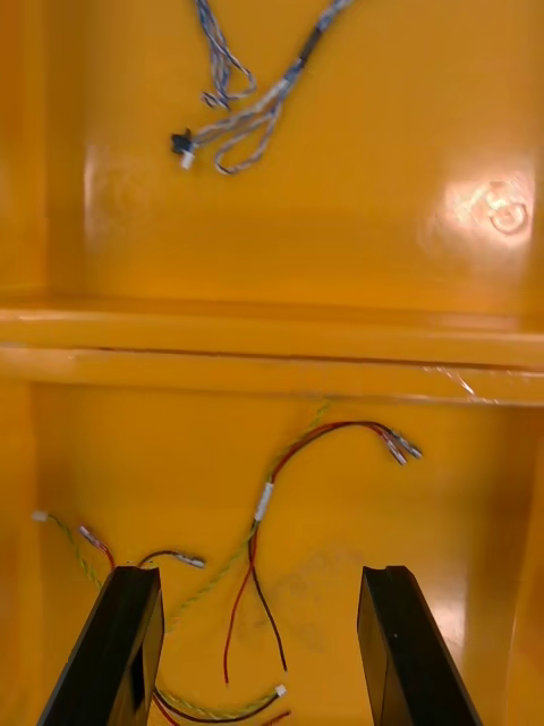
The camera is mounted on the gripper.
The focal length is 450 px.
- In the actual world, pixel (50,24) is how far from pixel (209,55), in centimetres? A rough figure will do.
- approx. 8 cm
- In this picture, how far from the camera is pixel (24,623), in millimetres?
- approx. 262 mm
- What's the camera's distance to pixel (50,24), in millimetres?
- approx. 229 mm
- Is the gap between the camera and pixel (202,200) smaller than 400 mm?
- yes
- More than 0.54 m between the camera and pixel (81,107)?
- no
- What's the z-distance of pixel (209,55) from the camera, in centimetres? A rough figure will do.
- approx. 23 cm
